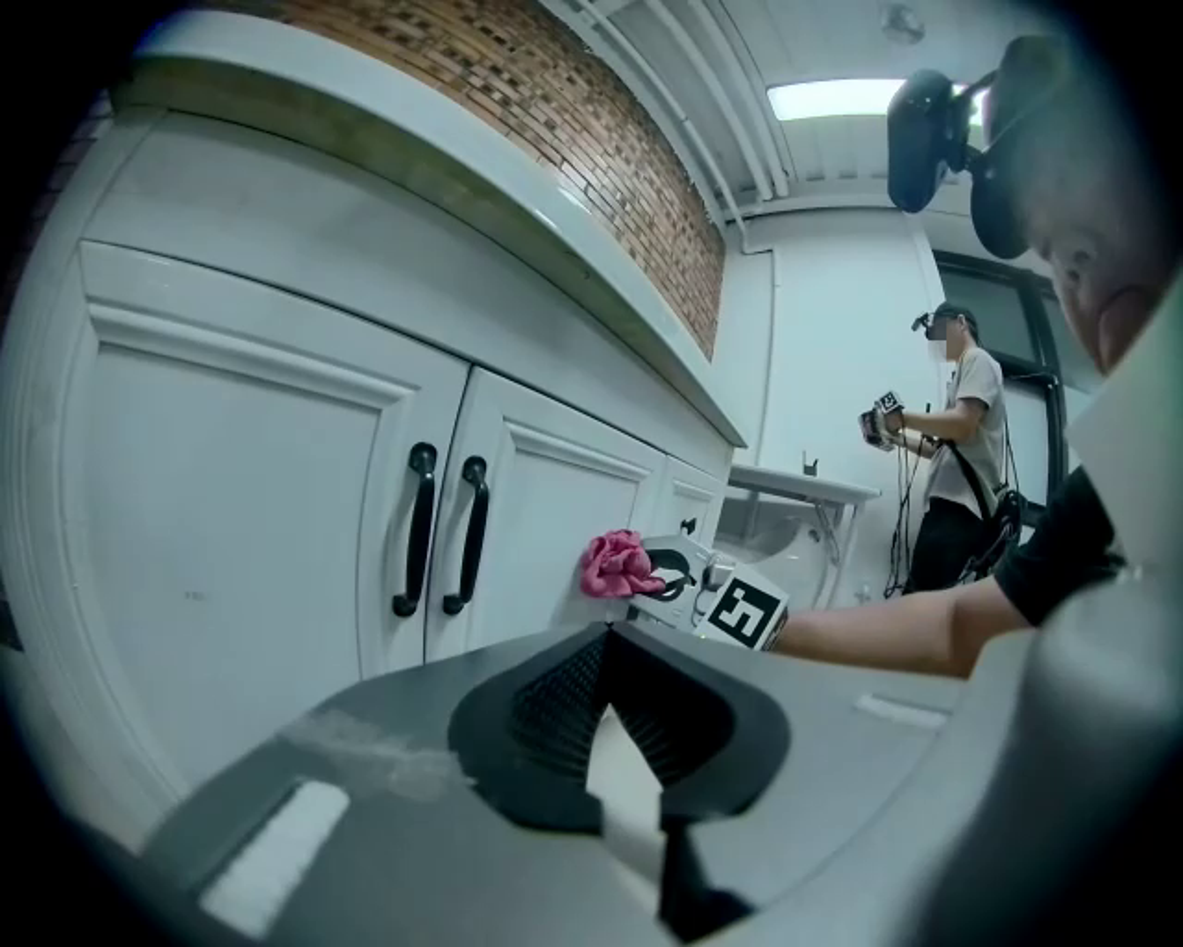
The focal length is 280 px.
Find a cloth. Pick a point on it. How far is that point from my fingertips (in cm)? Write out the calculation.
Where the fingertips would meet: at (619, 607), depth ≈ 11.0 cm
Cloth: at (616, 566), depth ≈ 29.3 cm
Forward = object depth - fingertip depth = 29.3 - 11.0 = 18.3 cm
Right of the fingertips ≈ 1.0 cm
Down from the fingertips ≈ 4.2 cm
Straight-line distance = sqrt(forward^2 + right^2 + down^2) = sqrt(18.3^2 + 1.0^2 + 4.2^2) = 18.8 cm
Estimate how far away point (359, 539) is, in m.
0.143
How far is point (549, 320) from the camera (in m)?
0.214
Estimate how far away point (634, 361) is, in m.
0.308
